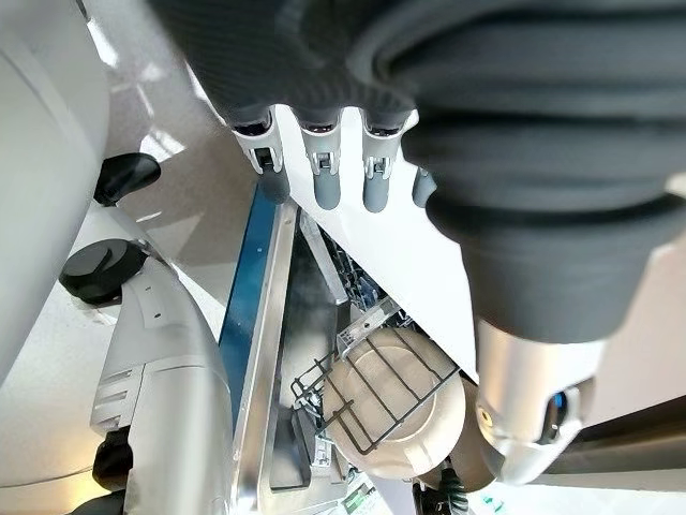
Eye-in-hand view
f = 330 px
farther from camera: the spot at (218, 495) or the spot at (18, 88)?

spot at (218, 495)

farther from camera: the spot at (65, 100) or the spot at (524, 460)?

spot at (65, 100)

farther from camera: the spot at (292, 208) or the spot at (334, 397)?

spot at (292, 208)

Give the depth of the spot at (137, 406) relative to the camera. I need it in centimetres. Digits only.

27.8

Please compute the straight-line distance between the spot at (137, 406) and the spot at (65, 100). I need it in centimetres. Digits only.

22.6

